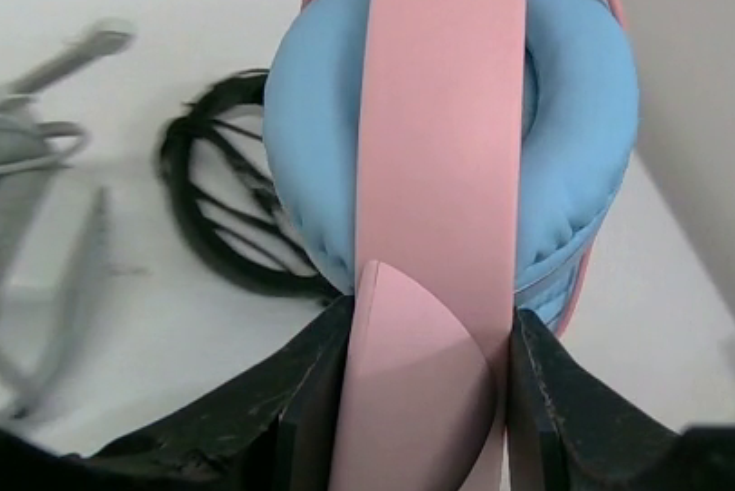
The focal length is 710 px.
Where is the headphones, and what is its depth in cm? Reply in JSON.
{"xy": [453, 96], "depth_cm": 12.3}
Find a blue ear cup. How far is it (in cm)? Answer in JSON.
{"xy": [582, 96], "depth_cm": 13.9}
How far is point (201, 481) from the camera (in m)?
0.06
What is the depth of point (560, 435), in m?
0.08
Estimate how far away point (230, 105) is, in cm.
48.7
